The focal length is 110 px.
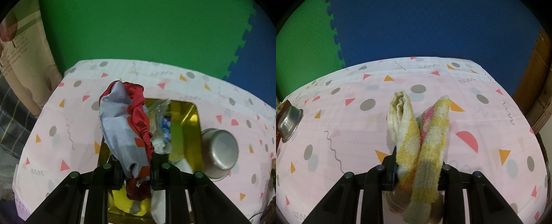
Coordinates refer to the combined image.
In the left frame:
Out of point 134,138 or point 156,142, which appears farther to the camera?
point 156,142

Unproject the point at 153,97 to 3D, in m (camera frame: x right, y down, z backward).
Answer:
(0.040, -0.037, -0.278)

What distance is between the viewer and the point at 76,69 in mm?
371

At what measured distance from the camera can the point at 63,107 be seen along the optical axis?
274mm

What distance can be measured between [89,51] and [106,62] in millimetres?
106

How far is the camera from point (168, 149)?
15.7 cm

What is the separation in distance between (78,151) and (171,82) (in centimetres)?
30.4

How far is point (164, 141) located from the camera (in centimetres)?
15.2

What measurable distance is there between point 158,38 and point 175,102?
0.226m

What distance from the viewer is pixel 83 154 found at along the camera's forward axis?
20.4 centimetres

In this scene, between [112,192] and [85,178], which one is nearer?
[85,178]

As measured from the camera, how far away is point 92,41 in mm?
335

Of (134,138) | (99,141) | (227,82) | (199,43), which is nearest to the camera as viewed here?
(134,138)

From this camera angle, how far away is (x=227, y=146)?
160mm

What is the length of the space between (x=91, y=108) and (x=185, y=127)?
0.767ft

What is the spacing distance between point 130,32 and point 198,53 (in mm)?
232

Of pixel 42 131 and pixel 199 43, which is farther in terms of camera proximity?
pixel 199 43

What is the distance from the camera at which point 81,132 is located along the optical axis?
23.0cm

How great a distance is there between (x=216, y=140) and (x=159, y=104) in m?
0.137

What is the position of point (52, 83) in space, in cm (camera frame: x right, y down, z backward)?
(-41.0, -14.3, -40.0)

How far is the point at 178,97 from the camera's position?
0.909 ft

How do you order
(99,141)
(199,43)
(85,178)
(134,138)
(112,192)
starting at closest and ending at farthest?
1. (85,178)
2. (134,138)
3. (112,192)
4. (99,141)
5. (199,43)

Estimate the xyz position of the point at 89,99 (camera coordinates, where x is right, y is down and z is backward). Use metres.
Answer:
(-0.133, -0.034, -0.281)
